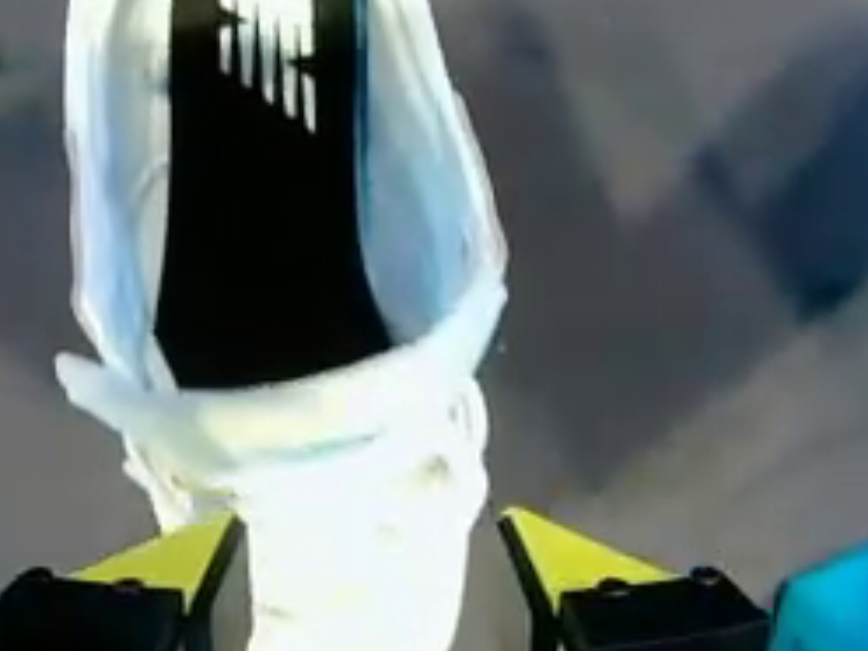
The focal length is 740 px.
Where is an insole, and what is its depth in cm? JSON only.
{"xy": [260, 302], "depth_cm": 21.8}
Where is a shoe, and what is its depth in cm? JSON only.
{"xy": [285, 218], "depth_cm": 21.4}
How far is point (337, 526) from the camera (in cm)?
17.6
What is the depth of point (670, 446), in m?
0.273
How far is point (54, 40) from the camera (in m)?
0.237
